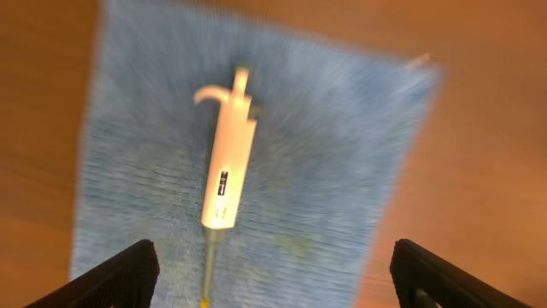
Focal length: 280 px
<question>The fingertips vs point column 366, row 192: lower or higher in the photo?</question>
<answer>lower</answer>
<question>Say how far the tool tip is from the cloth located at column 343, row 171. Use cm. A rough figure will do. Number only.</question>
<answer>18</answer>
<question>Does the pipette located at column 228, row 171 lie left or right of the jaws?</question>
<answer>left</answer>
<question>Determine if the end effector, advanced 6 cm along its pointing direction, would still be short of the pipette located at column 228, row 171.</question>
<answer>yep</answer>
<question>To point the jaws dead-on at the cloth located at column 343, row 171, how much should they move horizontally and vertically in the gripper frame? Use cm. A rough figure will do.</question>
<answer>6 to the right, 6 down</answer>
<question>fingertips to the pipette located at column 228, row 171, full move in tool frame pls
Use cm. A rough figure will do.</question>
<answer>4 to the left, 4 down, 13 forward</answer>
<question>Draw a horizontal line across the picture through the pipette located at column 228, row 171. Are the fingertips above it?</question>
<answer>nope</answer>
